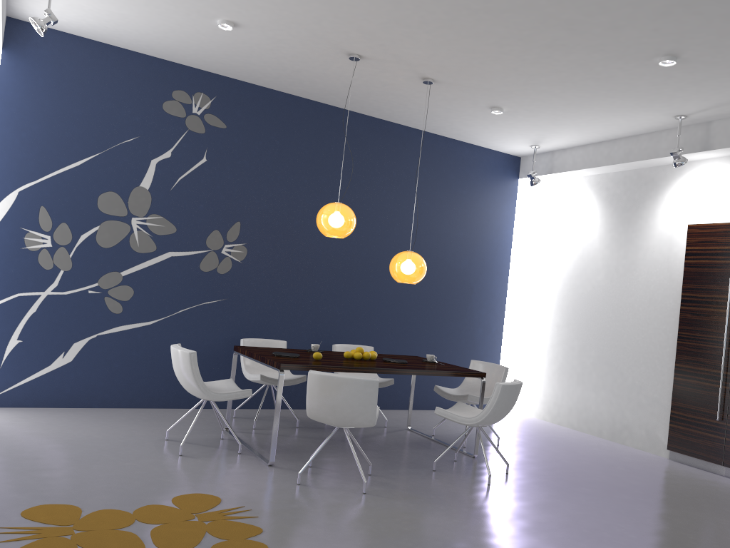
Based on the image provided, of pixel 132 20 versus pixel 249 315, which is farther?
pixel 249 315

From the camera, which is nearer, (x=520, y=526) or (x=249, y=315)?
(x=520, y=526)

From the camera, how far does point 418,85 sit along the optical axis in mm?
6283

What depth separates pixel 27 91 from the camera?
576 centimetres

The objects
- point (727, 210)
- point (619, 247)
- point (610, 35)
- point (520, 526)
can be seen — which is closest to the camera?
point (520, 526)

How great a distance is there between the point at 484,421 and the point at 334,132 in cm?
385

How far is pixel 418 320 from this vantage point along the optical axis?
7.97 m

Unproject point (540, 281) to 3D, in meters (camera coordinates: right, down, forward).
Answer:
(2.38, 0.10, 8.58)

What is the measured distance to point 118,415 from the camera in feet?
19.4

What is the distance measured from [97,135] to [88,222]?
2.73 feet

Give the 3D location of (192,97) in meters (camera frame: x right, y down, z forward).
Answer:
(-1.78, -1.81, 6.49)

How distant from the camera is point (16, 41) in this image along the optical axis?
570 cm

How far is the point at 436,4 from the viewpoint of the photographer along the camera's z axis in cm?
454

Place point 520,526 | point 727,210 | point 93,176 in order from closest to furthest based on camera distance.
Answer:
point 520,526 → point 93,176 → point 727,210

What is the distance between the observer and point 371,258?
7.60 m

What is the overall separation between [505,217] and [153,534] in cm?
649

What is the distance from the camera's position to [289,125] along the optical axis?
23.1 feet

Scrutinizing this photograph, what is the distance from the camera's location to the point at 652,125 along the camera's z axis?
22.1ft

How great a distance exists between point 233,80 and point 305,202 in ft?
4.92

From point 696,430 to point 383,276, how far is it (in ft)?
12.2

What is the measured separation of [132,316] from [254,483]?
8.71 feet

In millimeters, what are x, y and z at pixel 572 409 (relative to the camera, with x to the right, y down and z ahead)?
(2584, 1685, 7887)

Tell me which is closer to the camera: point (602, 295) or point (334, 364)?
point (334, 364)
